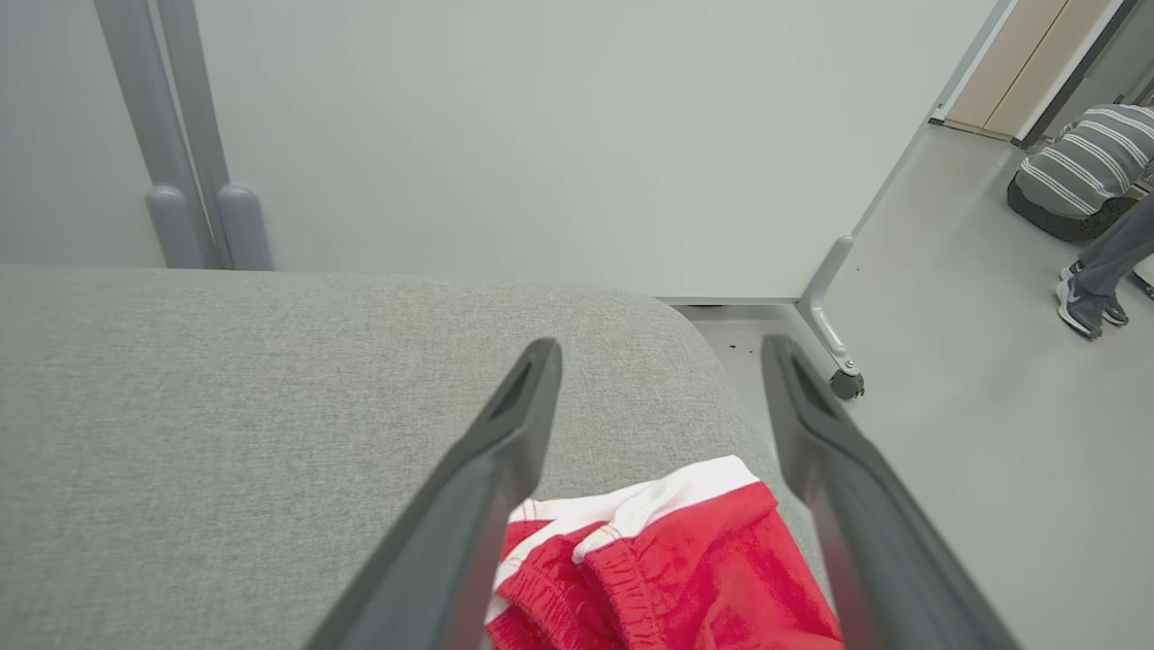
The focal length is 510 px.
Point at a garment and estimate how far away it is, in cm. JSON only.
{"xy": [1121, 146], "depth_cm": 160.9}
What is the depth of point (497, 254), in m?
0.677
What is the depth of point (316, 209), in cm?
56.8
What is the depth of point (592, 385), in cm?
33.1
